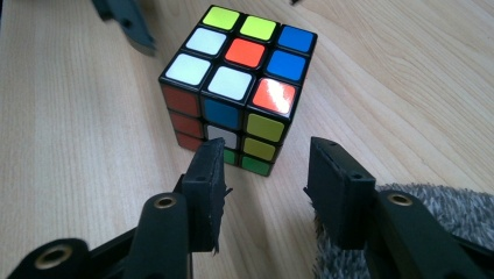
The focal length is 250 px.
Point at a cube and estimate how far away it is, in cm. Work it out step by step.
Location: (239, 87)
Opposite edges: (168, 64), (296, 106)
Size in pixels = sqrt((296 - 168)^2 + (106 - 64)^2) = 135 px
Physical size ≈ 4.6 cm
Depth = focal length * physical size / size in pixels = 250 * 4.6 / 135 = 8.5 cm
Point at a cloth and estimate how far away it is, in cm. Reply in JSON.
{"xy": [459, 214], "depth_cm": 10.4}
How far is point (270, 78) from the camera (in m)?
0.086
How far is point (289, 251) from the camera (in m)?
0.124
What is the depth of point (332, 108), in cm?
17.2
